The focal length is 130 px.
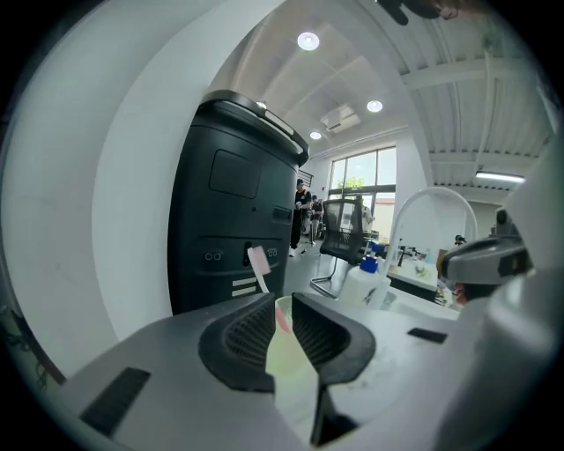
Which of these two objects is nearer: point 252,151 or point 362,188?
point 252,151

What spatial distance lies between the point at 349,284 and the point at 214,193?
0.394 m

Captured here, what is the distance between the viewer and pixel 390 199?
4098 millimetres

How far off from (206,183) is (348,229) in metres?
1.300

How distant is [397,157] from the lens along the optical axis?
140.70 inches

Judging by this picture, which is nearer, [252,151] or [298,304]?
[298,304]

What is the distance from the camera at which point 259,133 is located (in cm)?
40.9

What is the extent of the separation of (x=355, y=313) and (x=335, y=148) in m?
7.135

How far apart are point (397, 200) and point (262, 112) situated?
16.905 feet

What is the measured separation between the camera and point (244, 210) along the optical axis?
420 mm

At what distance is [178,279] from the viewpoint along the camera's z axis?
311 mm

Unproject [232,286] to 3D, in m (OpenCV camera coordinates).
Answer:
(-0.178, 0.213, 0.420)

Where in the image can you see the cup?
[285,358]

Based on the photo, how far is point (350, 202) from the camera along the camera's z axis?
118.9 cm

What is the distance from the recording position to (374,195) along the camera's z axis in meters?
4.646

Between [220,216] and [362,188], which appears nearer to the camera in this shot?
[220,216]

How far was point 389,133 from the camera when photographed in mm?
3616

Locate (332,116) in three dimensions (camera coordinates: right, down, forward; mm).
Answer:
(1979, -4398, 4309)
